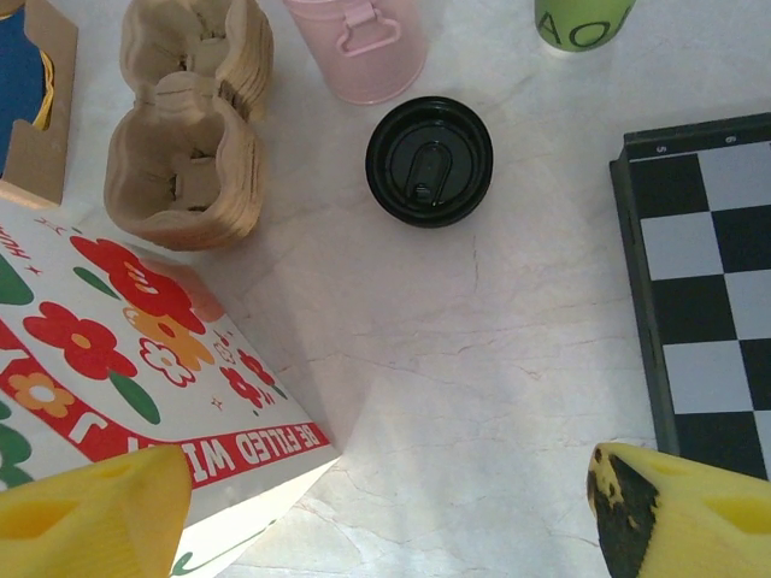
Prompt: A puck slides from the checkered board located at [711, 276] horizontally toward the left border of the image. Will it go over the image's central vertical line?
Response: yes

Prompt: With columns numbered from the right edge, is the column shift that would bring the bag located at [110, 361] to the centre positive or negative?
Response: negative

